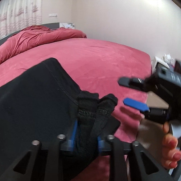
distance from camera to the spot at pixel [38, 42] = 0.831 meters.
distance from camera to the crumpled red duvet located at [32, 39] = 0.771 meters.
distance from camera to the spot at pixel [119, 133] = 0.152 meters.
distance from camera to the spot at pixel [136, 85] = 0.120 meters.
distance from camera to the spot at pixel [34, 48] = 0.733 meters.
